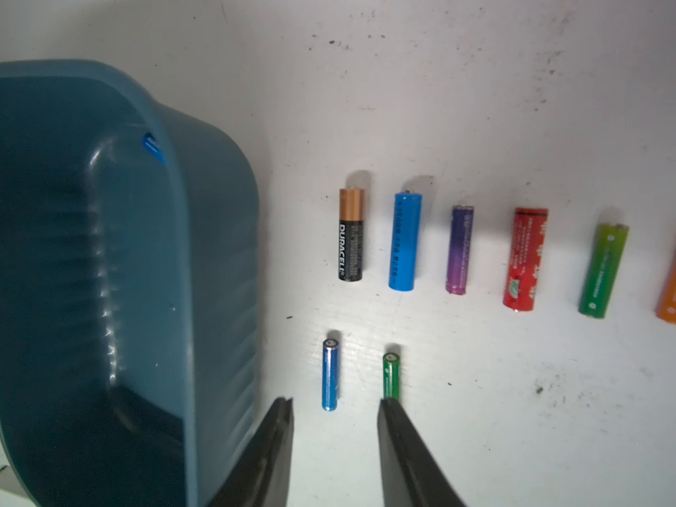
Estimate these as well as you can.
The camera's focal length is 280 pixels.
Expressed in the hand's own frame, the displacement to the slim green battery @ [611, 233] is 128 mm to the right, 37 mm up and 58 mm forward.
Aligning the TCP with the thin blue battery @ [408, 201] requires a shift to the right.
In the pointing direction, the distance still to close between the jaws and the thin blue battery @ [408, 201] is 77 mm.
The straight-line distance between the gripper tips and the slim dark-blue battery @ [329, 345] is 81 mm.
For the jaws to point directly at the thin blue battery @ [408, 201], the camera frame direction is up.
